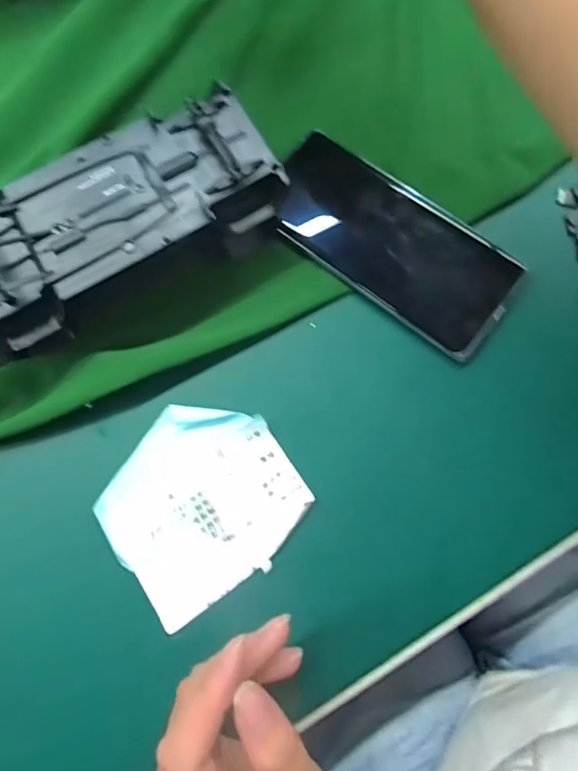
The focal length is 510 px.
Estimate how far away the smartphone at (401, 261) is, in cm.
31.1
